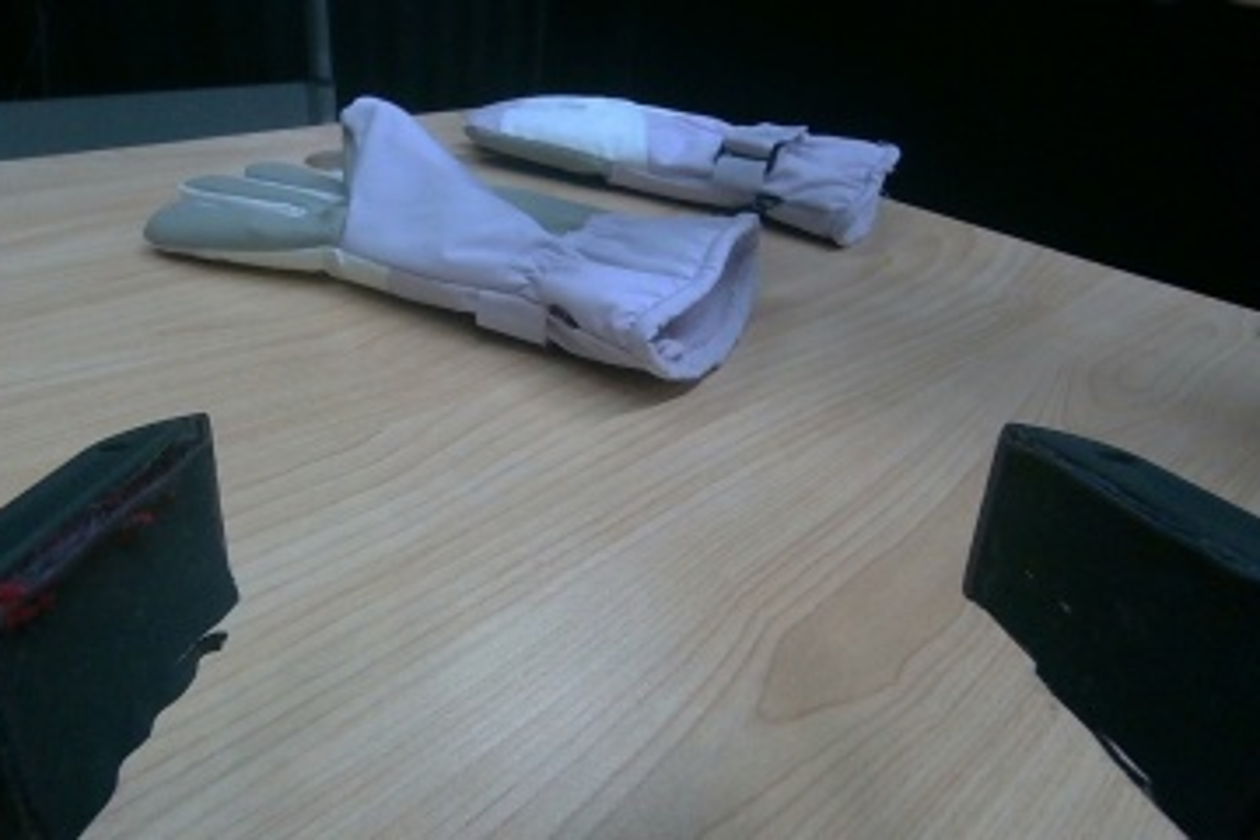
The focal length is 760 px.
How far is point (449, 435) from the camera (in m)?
0.229
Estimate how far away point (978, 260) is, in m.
0.381
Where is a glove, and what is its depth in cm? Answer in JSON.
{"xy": [799, 176], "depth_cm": 38.5}
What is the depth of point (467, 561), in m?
0.185
